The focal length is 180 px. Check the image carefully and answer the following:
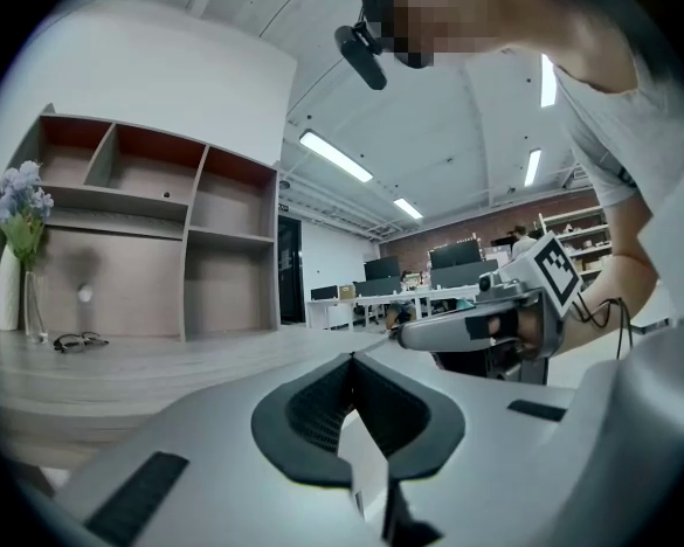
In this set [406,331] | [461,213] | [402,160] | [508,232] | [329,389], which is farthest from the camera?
[461,213]

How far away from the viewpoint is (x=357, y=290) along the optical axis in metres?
2.888

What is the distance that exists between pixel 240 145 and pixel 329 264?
11.987ft

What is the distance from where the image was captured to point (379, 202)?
3.729 meters

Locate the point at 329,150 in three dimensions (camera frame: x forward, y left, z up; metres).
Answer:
(1.781, 0.162, 1.417)

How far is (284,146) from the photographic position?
81.59 inches

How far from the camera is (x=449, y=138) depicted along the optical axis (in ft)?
6.363

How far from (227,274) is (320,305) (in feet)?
10.661

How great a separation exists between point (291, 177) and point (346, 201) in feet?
4.247

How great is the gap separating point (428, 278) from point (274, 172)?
2.121m

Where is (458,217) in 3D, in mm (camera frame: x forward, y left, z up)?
(3984, -3074, 1482)

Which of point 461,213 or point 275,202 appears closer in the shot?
point 275,202

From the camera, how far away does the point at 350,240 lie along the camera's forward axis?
485.3 cm

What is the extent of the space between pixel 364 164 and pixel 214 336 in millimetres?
3022

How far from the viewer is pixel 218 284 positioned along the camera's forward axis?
49.8 centimetres

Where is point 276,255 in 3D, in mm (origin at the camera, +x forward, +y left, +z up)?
(540, 207, 57)

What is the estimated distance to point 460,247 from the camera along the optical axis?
1.873 metres

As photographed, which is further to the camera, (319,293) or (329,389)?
(319,293)

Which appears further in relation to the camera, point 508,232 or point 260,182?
point 508,232

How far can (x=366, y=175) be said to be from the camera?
2301 millimetres

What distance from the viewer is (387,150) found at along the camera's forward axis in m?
2.285

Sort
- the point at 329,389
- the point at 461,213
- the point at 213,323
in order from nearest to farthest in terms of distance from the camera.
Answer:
the point at 329,389
the point at 213,323
the point at 461,213

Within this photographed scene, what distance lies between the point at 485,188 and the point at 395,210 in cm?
221.8
